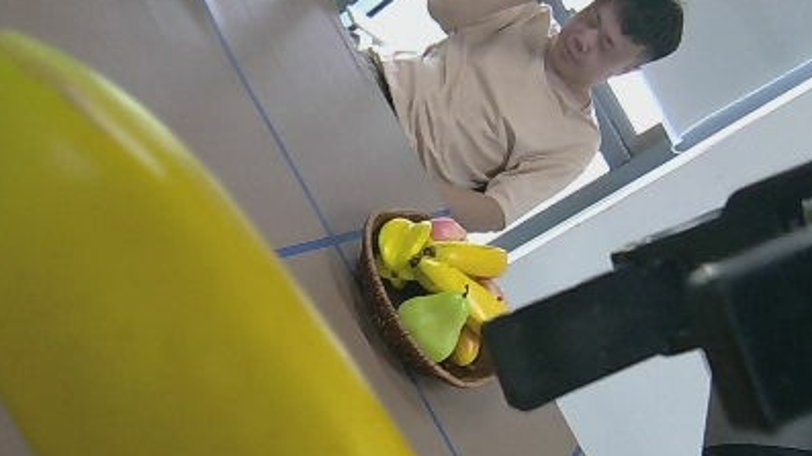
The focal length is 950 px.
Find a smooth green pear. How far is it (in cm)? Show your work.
Position in the image: (434, 320)
Opposite edges: (430, 295), (441, 360)
Span in the image = sqrt((441 - 430)^2 + (360 - 295)^2) = 66 px
Physical span ≈ 7.2 cm
Depth = focal length * physical span / span in the image = 950 * 7.2 / 66 = 103.6 cm
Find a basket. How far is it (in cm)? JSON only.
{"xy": [383, 299], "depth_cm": 100.8}
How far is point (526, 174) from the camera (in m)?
2.139
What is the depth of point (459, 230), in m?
1.146
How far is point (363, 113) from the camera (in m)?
1.288
